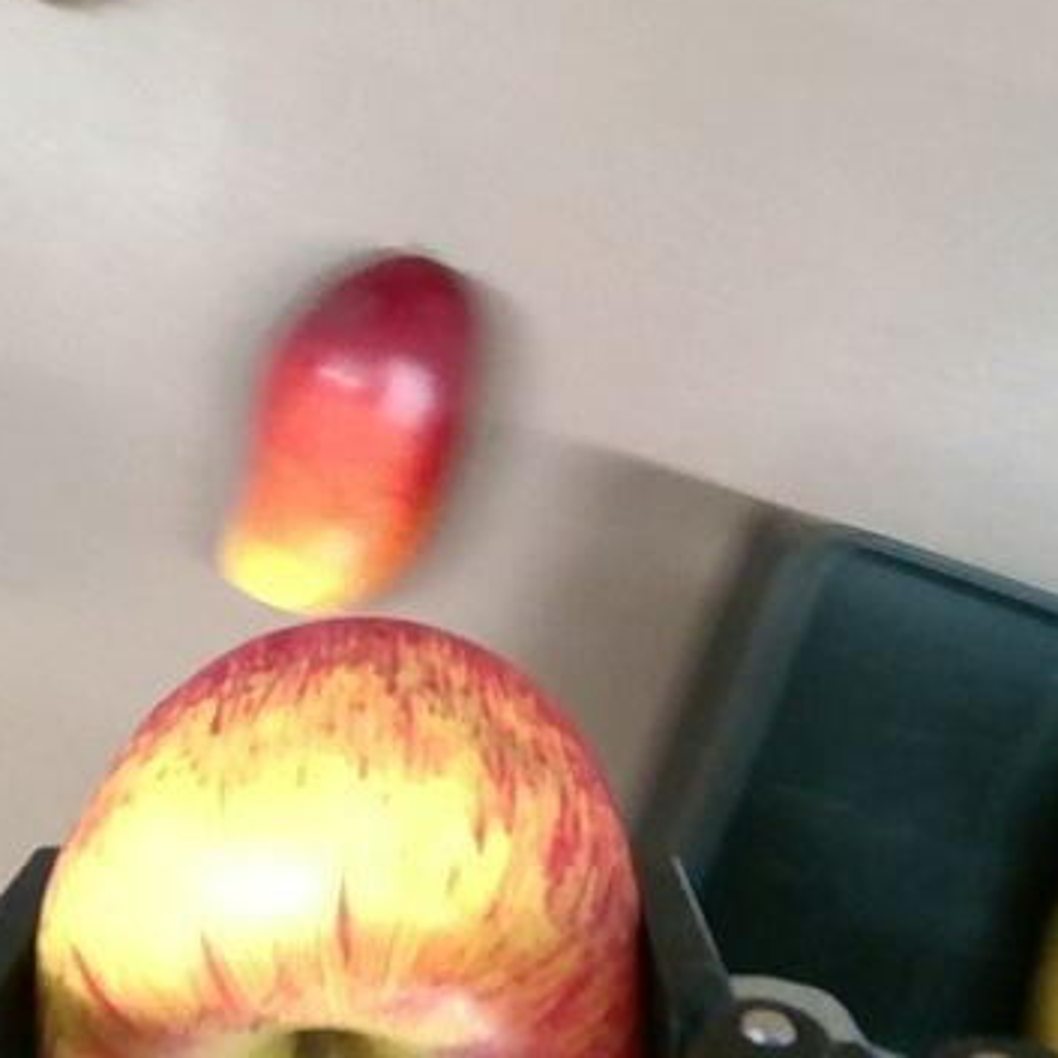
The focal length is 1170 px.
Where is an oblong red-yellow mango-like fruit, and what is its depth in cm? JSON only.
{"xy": [367, 379], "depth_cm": 33.9}
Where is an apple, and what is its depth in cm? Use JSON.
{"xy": [340, 960], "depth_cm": 11.2}
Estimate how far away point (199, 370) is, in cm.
40.2
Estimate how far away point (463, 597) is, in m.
0.407
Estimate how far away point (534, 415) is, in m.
0.396
